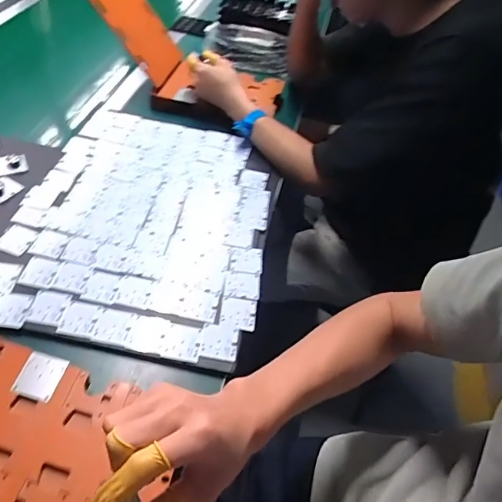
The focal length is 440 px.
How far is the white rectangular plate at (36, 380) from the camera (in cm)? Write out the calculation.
Opposite edges: (51, 356), (27, 398)
Real size ≈ 5.5 cm
Size in the image = √((51 - 27)² + (398 - 356)²) = 48 px
Depth = focal length × real size / size in the image = 440 × 5.5 / 48 = 50.4 cm
